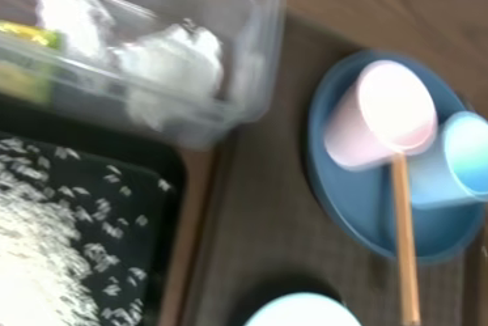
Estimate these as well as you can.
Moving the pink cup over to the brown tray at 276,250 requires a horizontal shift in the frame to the left.
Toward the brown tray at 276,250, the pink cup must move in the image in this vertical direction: down.
